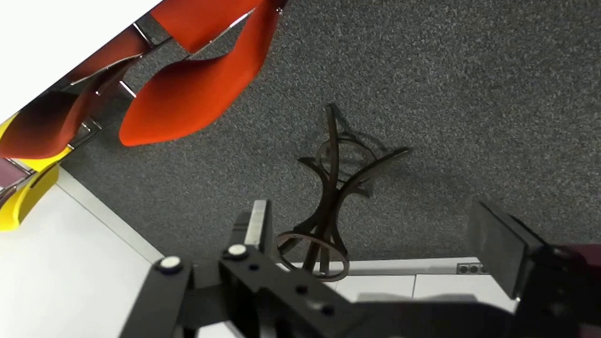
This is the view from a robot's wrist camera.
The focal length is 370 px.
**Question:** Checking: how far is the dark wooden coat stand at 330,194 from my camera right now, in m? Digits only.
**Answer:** 1.43

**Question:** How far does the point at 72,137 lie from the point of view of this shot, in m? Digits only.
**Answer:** 0.87

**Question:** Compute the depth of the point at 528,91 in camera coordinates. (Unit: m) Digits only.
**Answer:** 1.18

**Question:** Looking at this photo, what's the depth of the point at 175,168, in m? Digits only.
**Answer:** 2.20

